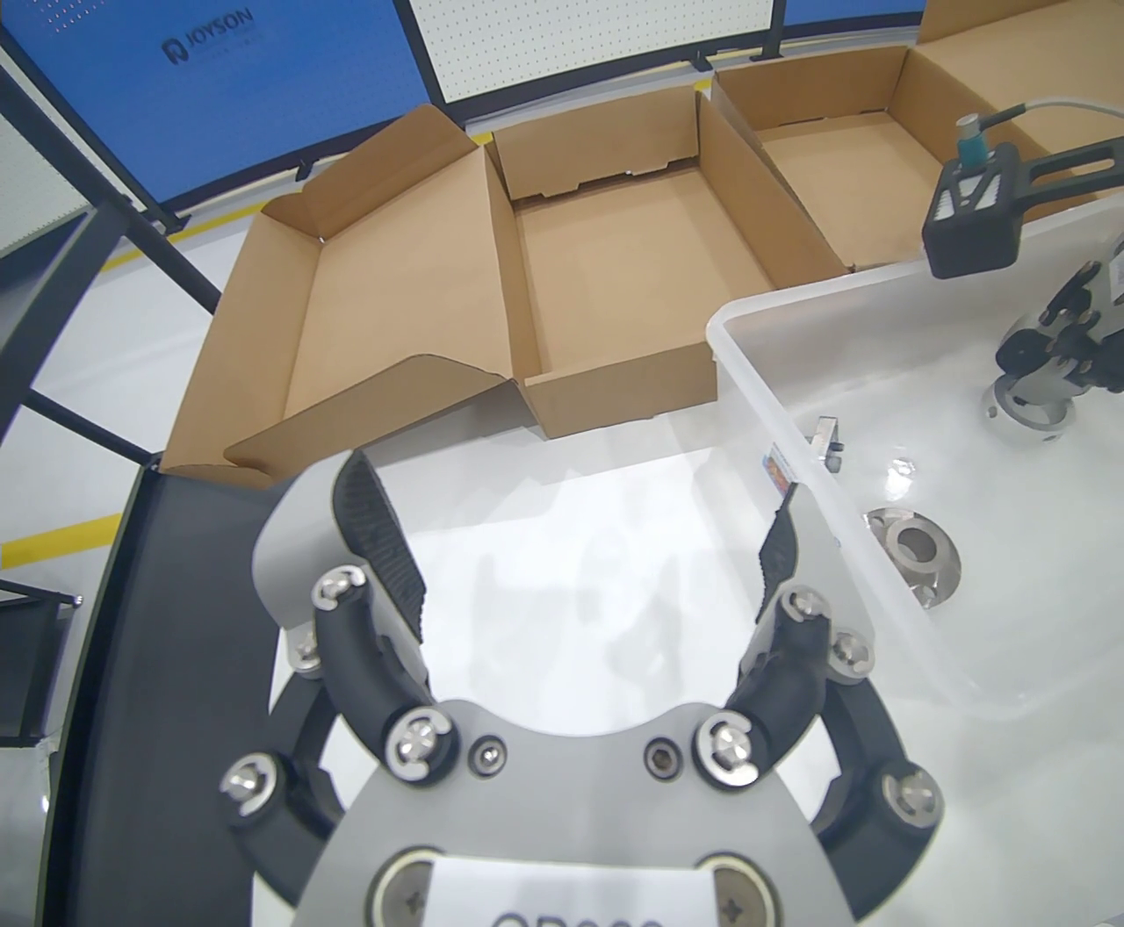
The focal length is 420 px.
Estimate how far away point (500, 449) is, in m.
0.30
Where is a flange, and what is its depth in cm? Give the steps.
Pixel: (912, 553)
Endpoints: (891, 506), (951, 594)
Apparent size = √((951 - 891)² + (594 - 506)²) = 107 px
Actual size ≈ 5.2 cm
Depth = focal length × actual size / apparent size = 420 × 5.2 / 107 = 20.4 cm
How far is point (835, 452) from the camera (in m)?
0.25
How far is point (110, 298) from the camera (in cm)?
104.2
